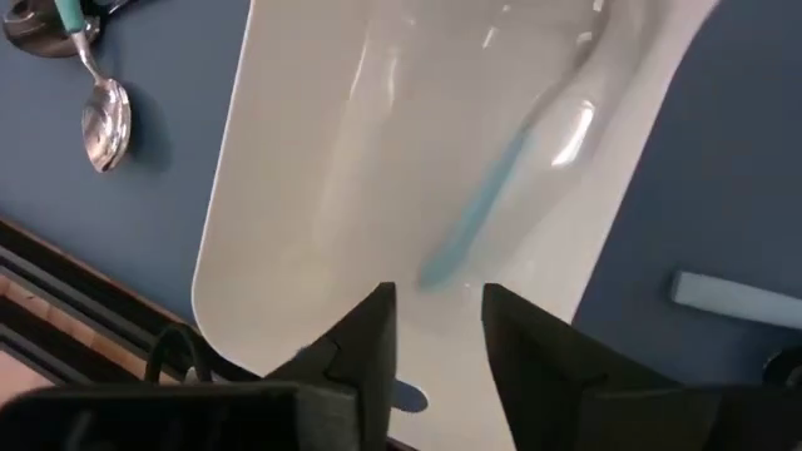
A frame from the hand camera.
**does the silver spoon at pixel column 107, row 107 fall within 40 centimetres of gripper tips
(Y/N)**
Y.

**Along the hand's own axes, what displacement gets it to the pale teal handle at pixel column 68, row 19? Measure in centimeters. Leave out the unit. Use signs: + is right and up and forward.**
-21, 9, 17

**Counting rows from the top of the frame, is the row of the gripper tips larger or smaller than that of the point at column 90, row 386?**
Smaller.

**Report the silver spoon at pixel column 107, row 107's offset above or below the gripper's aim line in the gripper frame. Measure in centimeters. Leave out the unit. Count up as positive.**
4

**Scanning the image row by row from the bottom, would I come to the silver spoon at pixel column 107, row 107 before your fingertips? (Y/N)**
N.

